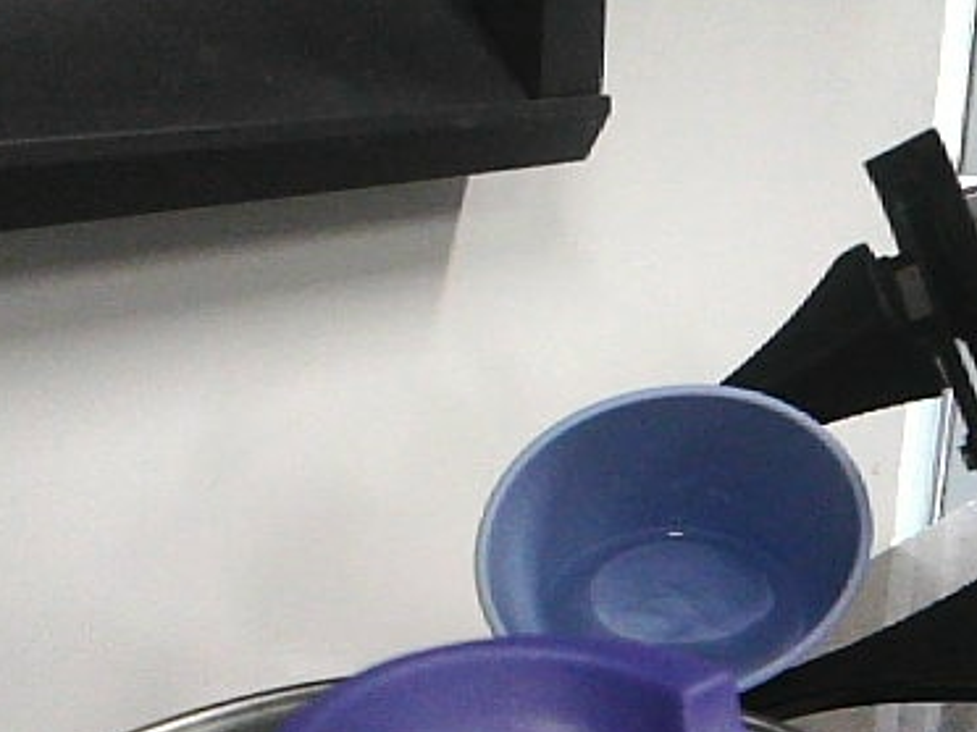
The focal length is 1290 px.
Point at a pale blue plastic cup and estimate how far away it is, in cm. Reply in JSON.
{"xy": [694, 520], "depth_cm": 32.5}
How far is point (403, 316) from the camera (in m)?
0.512
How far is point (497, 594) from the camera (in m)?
0.295
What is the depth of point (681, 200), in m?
0.618
